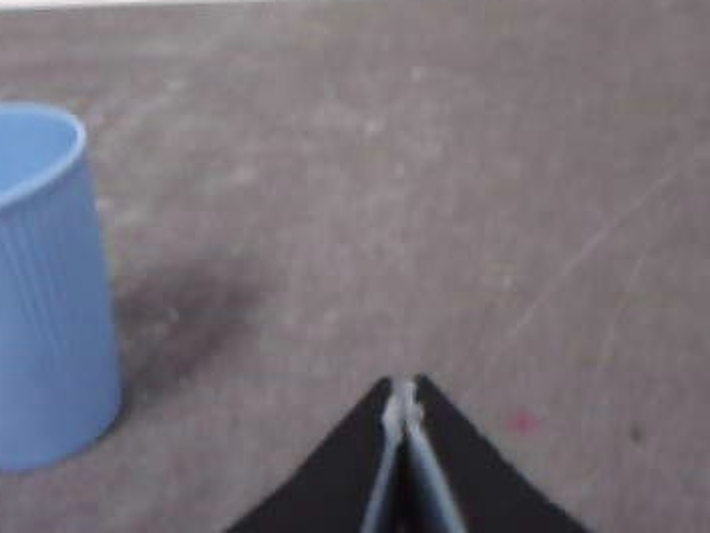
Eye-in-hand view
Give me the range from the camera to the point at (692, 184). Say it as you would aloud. Forty-two centimetres.
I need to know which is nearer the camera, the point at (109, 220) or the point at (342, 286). The point at (342, 286).
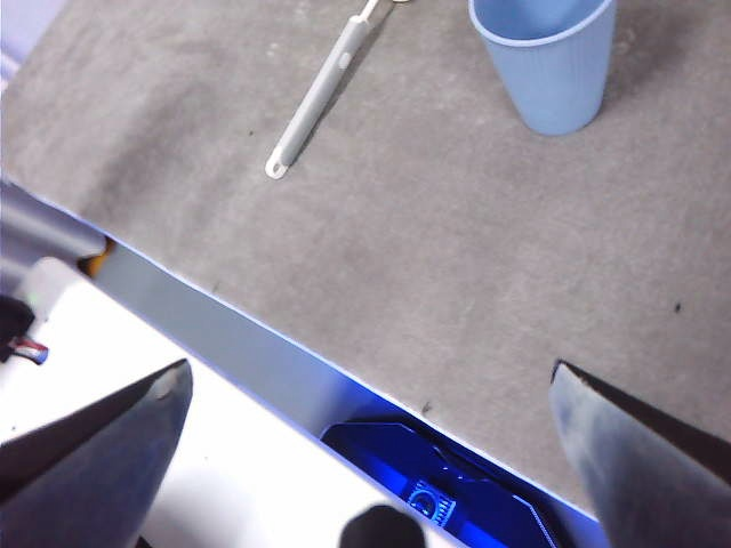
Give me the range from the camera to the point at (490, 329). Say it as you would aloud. Thirty-four centimetres.
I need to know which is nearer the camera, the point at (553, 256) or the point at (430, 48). The point at (553, 256).
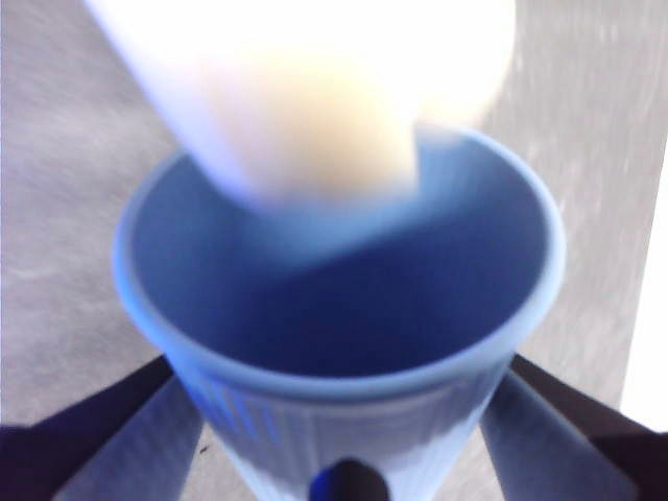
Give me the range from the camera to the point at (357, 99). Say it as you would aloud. Eleven centimetres.
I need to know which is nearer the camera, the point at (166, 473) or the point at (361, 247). The point at (166, 473).
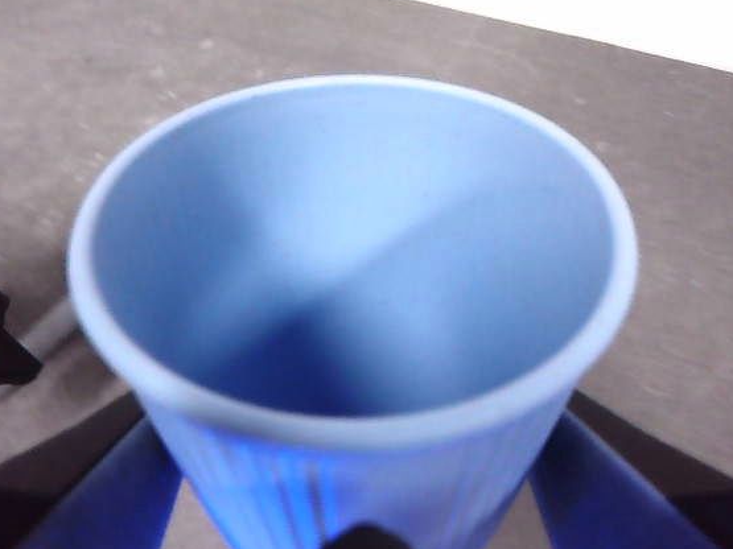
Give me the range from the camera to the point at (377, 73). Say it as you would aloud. Sixty-two centimetres.
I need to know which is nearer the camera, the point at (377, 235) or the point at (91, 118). The point at (377, 235).
